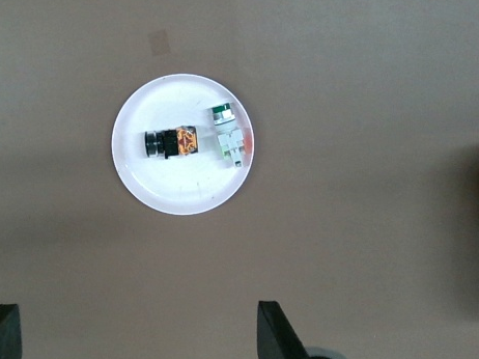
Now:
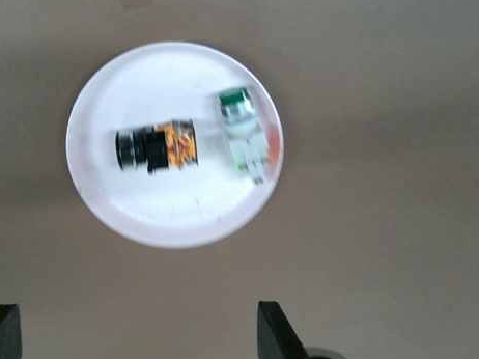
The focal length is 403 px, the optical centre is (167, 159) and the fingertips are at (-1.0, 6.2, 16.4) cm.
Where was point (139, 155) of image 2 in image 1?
[159, 146]
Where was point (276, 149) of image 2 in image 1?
[249, 145]
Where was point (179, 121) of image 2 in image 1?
[186, 126]
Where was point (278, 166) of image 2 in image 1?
[251, 157]
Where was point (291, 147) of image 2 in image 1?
[260, 146]
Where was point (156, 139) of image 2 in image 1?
[171, 134]
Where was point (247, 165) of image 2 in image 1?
[230, 151]
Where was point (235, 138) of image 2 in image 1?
[222, 133]
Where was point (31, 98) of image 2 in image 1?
[91, 110]
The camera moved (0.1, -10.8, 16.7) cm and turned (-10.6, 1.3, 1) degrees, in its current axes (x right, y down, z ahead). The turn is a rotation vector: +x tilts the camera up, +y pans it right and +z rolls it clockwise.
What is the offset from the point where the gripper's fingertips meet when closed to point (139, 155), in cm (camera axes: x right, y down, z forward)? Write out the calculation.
Same point in image 1: (159, 146)
Lens distortion: small
With the camera's turn undone = (159, 146) rotated by (10.6, -1.3, -1) degrees = (149, 70)
Disparity in y = 70 - 155 = -85 px
Pixels from centre = 70 - 159 = -89 px
Depth = (focal length × move down - pixels from centre × move ahead) / disparity = (403 × (-10.8) - (-89) × 16.7) / (-85) = (-4352.4 - (-1486.3)) / (-85) = -2866.1 / (-85) = 33.7 cm
Right of the camera = (x - centre x) × depth / focal length = (139 - 167) × 33.7 / 403 = -2.3 cm
Down from the camera = (y - centre y) × depth / focal length = (155 - 159) × 33.7 / 403 = -0.3 cm
From the fingertips = (right, down, depth) - fingertips = (-2.3, -0.3, 33.7) - (-1.0, 6.2, 16.4) = (-1.3, -6.5, 17.3) cm
Between the fingers? no
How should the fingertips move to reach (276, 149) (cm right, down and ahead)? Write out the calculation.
Same point in image 1: (249, 145)
Lens distortion: small
With the camera's turn undone = (249, 145) rotated by (10.6, -1.3, -1) degrees = (240, 68)
Disparity in y = 68 - 149 = -81 px
Pixels from centre = 68 - 159 = -91 px
Depth = (focal length × move down - pixels from centre × move ahead) / disparity = (403 × (-10.8) - (-91) × 16.7) / (-81) = (-4352.4 - (-1519.7)) / (-81) = -2832.7 / (-81) = 35.0 cm
Right of the camera = (x - centre x) × depth / focal length = (276 - 167) × 35.0 / 403 = 9.5 cm
Down from the camera = (y - centre y) × depth / focal length = (149 - 159) × 35.0 / 403 = -0.9 cm
From the fingertips = (right, down, depth) - fingertips = (9.5, -0.9, 35.0) - (-1.0, 6.2, 16.4) = (10.5, -7.1, 18.6) cm
Between the fingers? no
